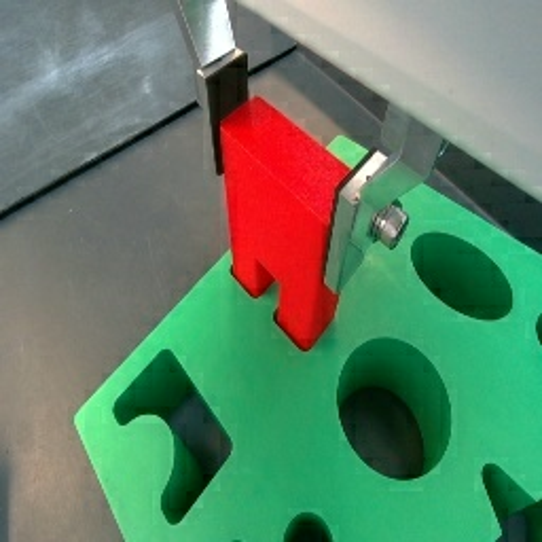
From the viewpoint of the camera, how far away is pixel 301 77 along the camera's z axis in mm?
385

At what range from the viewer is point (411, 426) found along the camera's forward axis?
0.197 meters

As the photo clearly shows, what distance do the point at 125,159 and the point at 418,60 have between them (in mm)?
347

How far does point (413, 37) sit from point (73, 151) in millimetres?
372

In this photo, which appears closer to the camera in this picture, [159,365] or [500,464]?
[500,464]

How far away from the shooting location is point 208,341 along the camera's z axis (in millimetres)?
187

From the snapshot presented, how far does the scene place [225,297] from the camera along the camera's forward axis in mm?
199

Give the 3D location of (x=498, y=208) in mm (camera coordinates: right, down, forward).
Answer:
(186, -37, 260)

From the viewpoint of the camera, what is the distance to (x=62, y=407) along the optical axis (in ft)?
0.772

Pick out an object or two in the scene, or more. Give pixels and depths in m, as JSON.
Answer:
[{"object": "prongs", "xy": [301, 320], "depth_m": 0.169}, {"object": "board", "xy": [233, 384], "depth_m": 0.174}]

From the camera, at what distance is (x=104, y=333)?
0.850 ft

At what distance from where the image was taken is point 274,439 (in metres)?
0.158

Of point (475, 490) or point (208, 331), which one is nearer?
point (475, 490)

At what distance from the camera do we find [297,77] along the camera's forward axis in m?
0.386

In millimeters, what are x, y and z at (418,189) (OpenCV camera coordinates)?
(101, -40, 217)

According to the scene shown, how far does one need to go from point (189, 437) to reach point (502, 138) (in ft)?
0.668

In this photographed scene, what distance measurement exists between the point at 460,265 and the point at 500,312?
0.030m
